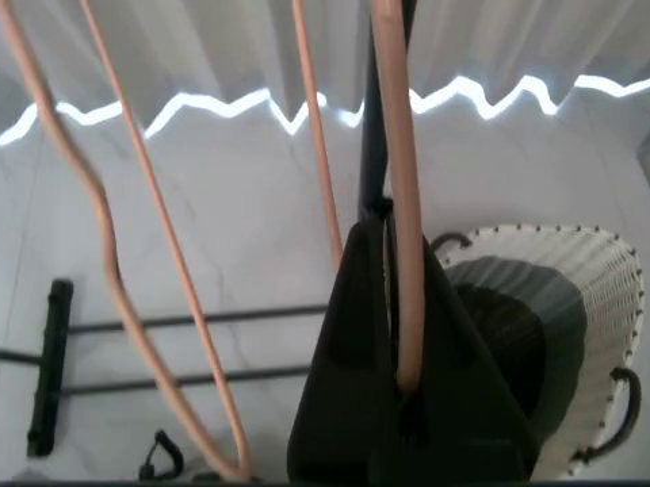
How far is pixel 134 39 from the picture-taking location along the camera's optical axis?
1.065 meters

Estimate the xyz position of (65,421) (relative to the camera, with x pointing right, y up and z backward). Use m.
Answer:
(-0.598, -0.411, -1.025)

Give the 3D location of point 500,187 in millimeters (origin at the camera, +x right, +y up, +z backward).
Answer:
(488, 157, -1197)

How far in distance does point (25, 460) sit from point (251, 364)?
535mm

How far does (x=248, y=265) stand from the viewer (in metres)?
1.142

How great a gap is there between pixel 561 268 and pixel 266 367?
683 millimetres

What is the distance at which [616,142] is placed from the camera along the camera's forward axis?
1233mm

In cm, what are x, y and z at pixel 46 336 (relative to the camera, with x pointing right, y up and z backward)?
(-66.3, -22.1, -106.3)

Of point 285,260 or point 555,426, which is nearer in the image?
point 555,426

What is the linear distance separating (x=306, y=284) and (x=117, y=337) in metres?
0.479

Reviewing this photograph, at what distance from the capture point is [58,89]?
1199 mm

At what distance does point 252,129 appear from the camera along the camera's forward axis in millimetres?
1277

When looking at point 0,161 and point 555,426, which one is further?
point 0,161

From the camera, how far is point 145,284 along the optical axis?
113.5 centimetres

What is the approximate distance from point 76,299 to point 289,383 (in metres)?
0.581

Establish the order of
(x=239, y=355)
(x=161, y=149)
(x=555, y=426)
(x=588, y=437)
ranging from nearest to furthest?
(x=588, y=437) < (x=555, y=426) < (x=239, y=355) < (x=161, y=149)

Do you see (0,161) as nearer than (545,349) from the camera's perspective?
No

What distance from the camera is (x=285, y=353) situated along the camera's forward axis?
106.1 cm

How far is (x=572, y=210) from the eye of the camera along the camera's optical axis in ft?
3.830

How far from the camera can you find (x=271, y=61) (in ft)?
3.548

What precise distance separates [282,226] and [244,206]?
12.1 centimetres

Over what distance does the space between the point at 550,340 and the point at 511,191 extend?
473 mm

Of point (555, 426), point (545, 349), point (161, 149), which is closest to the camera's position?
point (555, 426)
